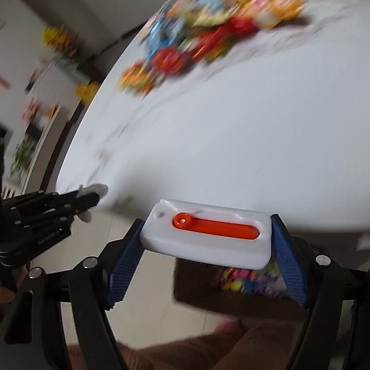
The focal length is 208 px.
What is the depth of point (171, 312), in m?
0.82
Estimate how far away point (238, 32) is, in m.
0.29
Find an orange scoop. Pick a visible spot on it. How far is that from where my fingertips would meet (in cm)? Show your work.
Where the fingertips would meet: at (209, 225), depth ≈ 12.9 cm
Orange scoop: at (210, 229), depth ≈ 9.8 cm
Forward = object depth − fingertip depth = 9.8 − 12.9 = -3.1 cm
Right of the fingertips ≈ 0.0 cm
Down from the fingertips ≈ -0.7 cm
Distance = √(forward² + right² + down²) = √((-3.1)² + 0.0² + (-0.7)²) = 3.2 cm
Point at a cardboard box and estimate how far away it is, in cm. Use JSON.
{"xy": [238, 285], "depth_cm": 71.6}
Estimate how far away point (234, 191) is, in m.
0.20
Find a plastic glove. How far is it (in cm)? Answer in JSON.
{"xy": [93, 189], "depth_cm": 23.8}
